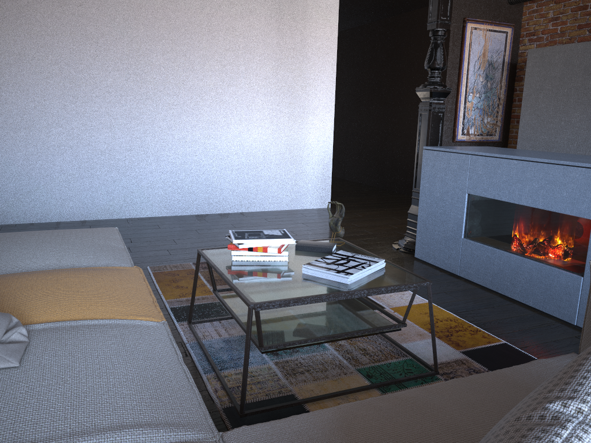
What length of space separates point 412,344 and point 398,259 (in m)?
1.49

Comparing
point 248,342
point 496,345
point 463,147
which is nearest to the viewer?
point 248,342

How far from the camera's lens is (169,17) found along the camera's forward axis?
4804 mm

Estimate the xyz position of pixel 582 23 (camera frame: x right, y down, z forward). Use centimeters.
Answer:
(321, -226, 573)

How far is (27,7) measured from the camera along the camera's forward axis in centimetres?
434

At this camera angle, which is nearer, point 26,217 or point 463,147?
point 463,147

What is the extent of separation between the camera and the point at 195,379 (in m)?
2.03

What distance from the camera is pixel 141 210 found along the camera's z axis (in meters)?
5.06

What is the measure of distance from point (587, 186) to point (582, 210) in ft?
0.40

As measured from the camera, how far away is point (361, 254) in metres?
2.39

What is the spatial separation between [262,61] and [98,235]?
3.11 meters

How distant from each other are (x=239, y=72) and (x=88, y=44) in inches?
55.7

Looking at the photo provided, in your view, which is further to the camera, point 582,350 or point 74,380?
point 582,350

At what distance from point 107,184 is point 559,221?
388 centimetres

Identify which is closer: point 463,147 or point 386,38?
point 463,147

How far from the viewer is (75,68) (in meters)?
4.58

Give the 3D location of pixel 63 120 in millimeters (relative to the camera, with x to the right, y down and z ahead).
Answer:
(-2099, -940, 4624)

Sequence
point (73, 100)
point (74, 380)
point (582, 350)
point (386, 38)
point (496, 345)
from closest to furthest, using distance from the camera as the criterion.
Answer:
point (74, 380)
point (582, 350)
point (496, 345)
point (73, 100)
point (386, 38)

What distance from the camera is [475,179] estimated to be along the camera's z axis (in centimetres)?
323

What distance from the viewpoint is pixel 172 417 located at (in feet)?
3.68

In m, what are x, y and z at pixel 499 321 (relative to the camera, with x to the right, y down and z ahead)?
(1.08, 0.51, 2.71)

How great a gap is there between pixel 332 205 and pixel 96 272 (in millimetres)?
4208

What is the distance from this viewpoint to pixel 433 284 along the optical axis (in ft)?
10.7
